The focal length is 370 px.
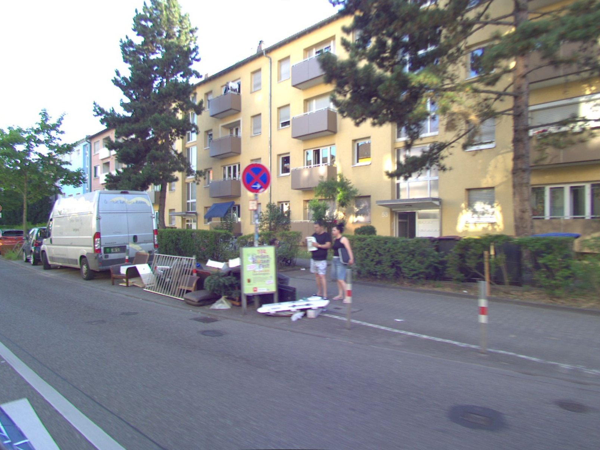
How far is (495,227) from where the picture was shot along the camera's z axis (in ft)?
46.8

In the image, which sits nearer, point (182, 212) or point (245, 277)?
point (245, 277)

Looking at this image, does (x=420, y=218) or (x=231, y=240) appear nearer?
(x=231, y=240)

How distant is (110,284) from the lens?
10.6m

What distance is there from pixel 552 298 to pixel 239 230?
1936cm

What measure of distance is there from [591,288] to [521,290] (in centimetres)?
120

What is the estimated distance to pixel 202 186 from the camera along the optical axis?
2771 centimetres

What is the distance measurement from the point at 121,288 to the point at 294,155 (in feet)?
43.6

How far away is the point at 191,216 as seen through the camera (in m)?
27.9

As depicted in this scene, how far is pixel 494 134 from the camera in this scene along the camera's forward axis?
14.4m

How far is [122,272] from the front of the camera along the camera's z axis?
10.4 m

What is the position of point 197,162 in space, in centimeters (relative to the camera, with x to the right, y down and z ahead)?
(-778, -464, 2816)

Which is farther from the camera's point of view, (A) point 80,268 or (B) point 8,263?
(B) point 8,263

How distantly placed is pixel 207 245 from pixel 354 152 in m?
8.82

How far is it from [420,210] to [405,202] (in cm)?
133

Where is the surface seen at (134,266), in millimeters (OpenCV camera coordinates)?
(-4818, 1185, 10760)

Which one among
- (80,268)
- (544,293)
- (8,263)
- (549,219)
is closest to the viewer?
(544,293)

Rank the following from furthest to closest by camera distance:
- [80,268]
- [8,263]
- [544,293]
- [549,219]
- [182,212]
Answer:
[182,212] > [8,263] > [549,219] > [80,268] > [544,293]

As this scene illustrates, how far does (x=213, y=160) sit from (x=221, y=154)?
223 cm

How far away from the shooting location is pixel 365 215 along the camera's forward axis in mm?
18310

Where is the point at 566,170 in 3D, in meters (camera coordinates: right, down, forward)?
(8.89, -1.77, 12.80)

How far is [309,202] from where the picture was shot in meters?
20.9

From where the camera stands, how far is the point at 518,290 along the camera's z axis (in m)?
7.76
